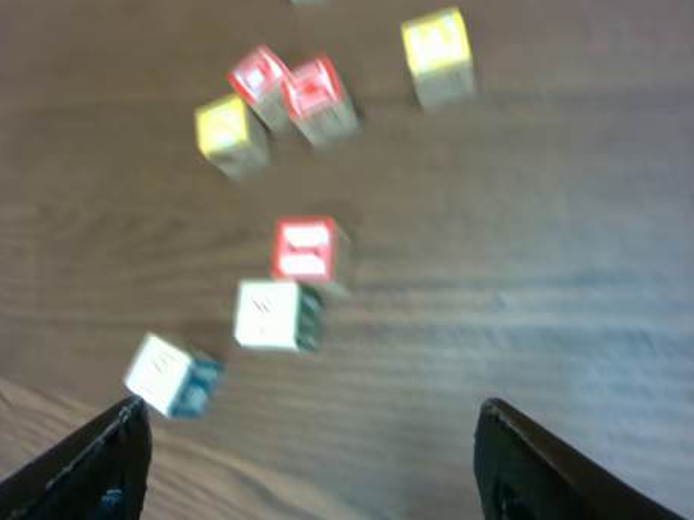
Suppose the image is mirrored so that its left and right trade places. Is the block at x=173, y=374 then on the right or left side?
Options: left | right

right

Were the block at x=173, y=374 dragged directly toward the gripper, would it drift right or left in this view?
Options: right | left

right

